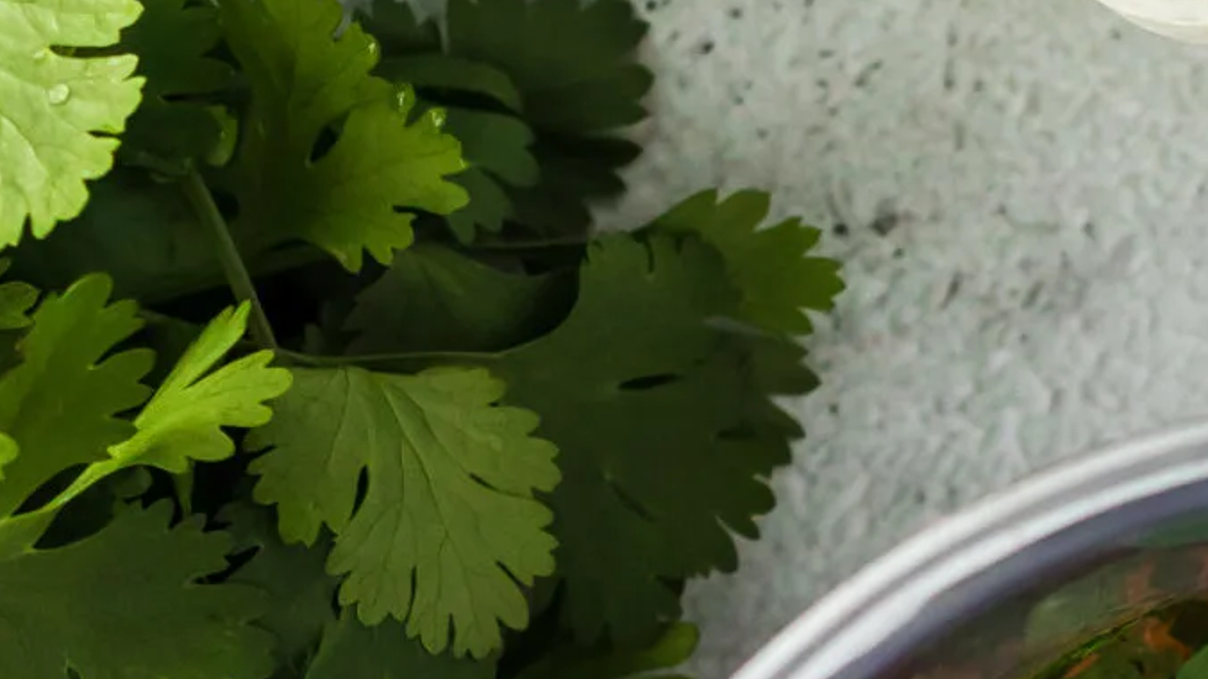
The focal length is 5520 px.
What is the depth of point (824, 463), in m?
0.379
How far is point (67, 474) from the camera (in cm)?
34.3
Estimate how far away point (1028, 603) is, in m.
0.355
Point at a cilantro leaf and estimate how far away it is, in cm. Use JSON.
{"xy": [669, 408], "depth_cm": 36.6}
